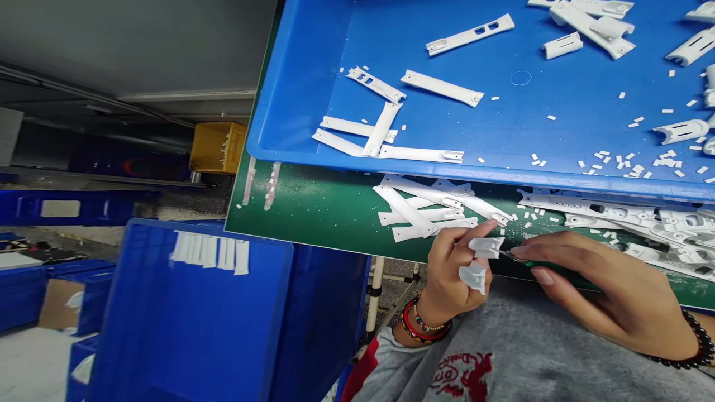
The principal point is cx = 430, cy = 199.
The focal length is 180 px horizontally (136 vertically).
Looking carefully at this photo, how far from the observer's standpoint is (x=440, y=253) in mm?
157

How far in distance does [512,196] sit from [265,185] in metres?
0.372

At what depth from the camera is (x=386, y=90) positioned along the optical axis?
246mm

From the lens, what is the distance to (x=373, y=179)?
0.256 meters

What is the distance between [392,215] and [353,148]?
12.9 cm

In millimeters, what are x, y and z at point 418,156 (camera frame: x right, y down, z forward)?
(-15, -72, 227)

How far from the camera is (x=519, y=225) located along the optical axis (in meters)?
0.214

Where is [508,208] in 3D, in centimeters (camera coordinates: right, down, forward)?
(9.3, 1.4, 21.7)

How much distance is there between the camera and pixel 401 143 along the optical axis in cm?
24.1

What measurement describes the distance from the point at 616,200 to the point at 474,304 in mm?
194

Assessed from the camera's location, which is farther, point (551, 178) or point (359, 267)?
point (359, 267)

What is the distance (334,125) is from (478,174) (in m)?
0.225

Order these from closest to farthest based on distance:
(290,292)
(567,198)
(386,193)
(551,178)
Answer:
1. (551,178)
2. (567,198)
3. (386,193)
4. (290,292)

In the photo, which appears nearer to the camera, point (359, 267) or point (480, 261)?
point (480, 261)

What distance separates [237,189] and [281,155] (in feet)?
0.680

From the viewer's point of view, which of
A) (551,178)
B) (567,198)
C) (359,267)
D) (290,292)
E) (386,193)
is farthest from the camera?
(359,267)

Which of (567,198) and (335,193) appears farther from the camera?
(335,193)

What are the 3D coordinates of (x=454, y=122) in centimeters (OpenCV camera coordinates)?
(3.1, -13.0, 23.2)

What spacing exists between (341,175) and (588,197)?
307mm

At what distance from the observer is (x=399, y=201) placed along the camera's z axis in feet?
0.763

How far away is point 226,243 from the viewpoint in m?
0.419

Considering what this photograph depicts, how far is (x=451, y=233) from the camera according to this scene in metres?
0.158

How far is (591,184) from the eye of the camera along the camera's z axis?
13.4cm
